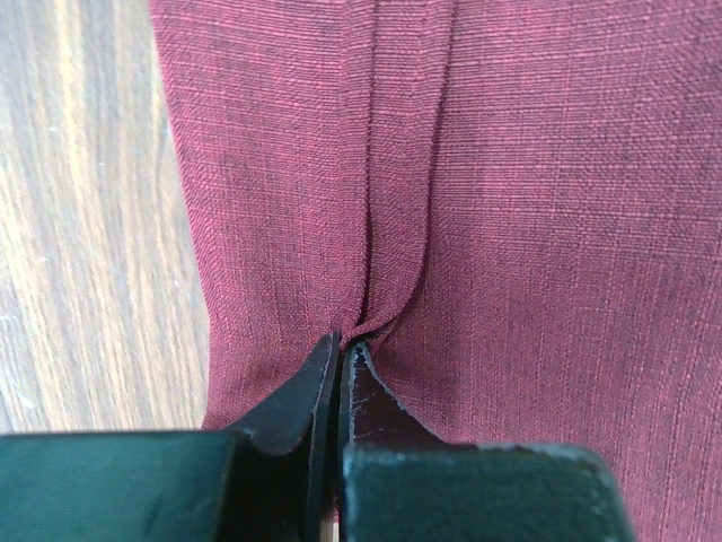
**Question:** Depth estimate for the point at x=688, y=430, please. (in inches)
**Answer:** That's 4.9 in.

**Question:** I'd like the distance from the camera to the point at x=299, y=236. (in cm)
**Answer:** The depth is 13.9 cm.

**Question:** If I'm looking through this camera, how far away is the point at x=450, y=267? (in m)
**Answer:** Maybe 0.129 m.

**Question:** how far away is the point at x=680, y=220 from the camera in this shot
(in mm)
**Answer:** 107 mm, roughly.

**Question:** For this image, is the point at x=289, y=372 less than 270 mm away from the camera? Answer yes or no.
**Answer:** Yes.

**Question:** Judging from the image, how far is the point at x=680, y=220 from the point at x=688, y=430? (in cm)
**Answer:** Roughly 6.2 cm in a straight line.

